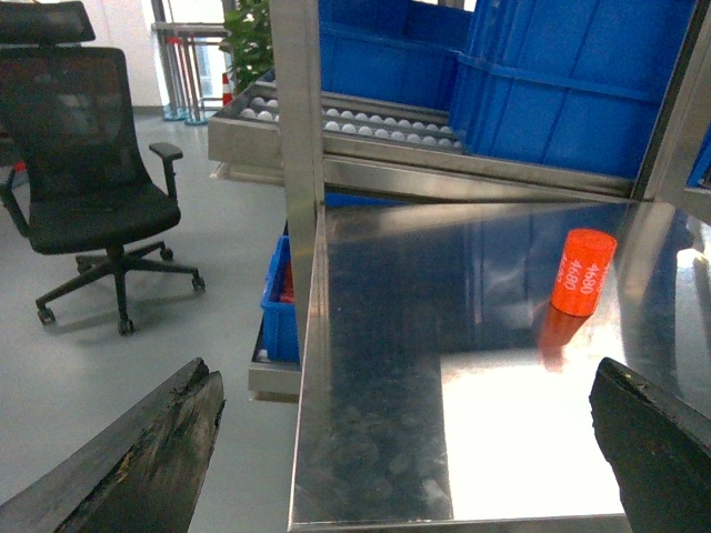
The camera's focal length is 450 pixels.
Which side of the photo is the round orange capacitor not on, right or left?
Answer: left
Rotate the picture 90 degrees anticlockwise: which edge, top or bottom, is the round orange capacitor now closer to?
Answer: top
